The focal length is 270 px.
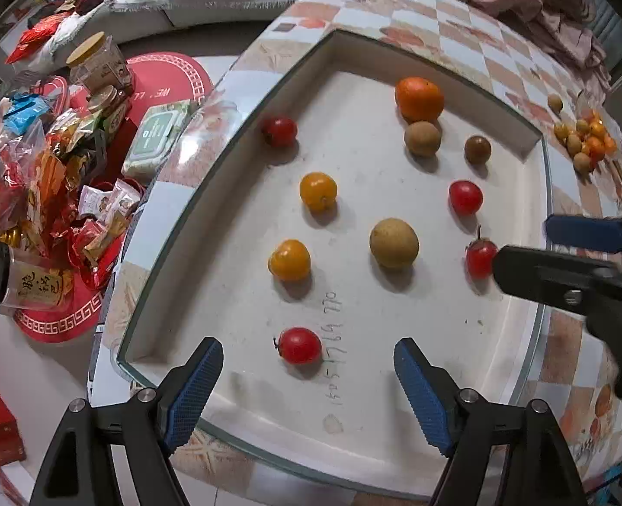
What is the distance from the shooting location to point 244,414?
12.5cm

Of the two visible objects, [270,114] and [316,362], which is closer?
[316,362]

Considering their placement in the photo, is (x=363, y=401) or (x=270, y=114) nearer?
(x=363, y=401)

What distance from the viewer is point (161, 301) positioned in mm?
129

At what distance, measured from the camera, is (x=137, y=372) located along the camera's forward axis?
0.106m

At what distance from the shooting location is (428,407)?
2.83 inches

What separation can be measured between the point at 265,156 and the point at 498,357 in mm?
205

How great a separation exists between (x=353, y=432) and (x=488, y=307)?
11.7 cm

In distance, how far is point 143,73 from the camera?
18.27 inches

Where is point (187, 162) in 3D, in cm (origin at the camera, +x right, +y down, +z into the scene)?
(-9.0, -6.7, 17.2)

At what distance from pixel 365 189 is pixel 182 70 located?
584 mm

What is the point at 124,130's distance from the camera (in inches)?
13.89

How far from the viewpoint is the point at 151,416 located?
0.058 m

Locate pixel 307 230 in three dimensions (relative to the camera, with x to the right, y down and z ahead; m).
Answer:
(-0.002, -0.013, 0.154)

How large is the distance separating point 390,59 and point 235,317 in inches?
9.28

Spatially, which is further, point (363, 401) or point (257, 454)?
point (363, 401)

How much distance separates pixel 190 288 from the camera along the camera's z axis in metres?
0.146

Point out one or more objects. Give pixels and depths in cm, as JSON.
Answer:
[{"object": "white tray", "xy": [392, 320], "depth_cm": 14.1}, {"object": "red cherry tomato", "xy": [299, 345], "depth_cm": 12.2}]
